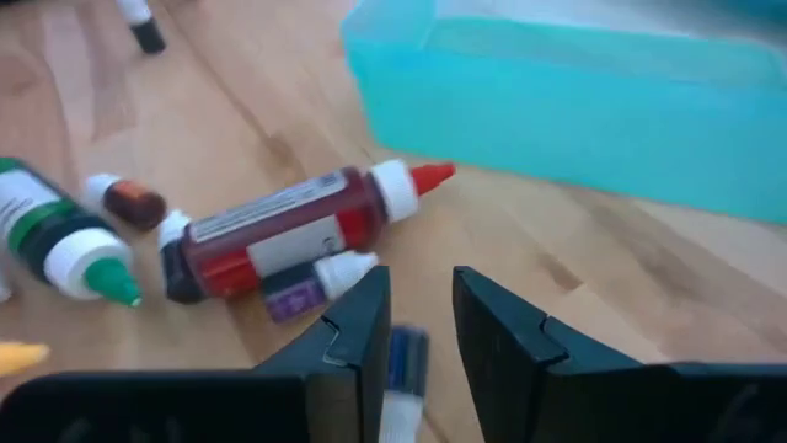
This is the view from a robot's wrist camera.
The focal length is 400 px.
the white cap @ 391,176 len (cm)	3
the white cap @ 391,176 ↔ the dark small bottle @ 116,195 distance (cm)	14
